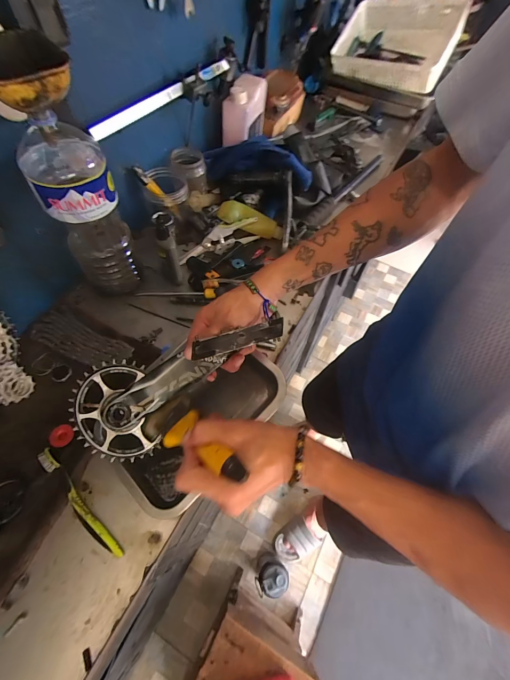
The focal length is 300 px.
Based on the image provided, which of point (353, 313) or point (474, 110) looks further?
point (353, 313)

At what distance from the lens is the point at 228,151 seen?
69.8cm

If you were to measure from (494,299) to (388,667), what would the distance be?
1392mm

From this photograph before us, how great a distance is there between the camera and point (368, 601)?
1089 mm

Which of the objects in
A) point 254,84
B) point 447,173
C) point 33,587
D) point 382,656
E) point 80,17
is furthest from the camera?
point 382,656

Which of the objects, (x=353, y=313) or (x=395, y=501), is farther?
(x=353, y=313)

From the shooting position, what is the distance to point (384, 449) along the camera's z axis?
40.7 centimetres

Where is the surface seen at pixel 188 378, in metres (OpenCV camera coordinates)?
(-0.085, 0.049, 0.387)

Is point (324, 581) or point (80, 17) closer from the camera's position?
point (80, 17)

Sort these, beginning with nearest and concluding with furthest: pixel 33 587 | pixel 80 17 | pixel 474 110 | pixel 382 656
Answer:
pixel 474 110 < pixel 33 587 < pixel 80 17 < pixel 382 656

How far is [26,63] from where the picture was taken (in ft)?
1.126

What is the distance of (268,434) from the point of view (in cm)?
31.5

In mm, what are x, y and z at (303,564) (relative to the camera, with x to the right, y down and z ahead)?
(179, 832, 1126)

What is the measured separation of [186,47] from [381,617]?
1.712 metres

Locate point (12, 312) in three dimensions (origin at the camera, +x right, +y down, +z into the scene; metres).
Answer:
(-0.419, -0.048, 0.525)

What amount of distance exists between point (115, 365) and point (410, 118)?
1.227 meters

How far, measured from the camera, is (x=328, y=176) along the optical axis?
0.791 m

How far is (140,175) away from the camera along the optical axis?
0.588m

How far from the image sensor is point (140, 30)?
1.602 feet

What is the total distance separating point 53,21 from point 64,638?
2.428 ft

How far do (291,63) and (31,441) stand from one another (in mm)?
1209

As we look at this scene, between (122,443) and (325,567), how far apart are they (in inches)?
44.01

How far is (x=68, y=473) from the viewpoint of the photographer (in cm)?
43.4
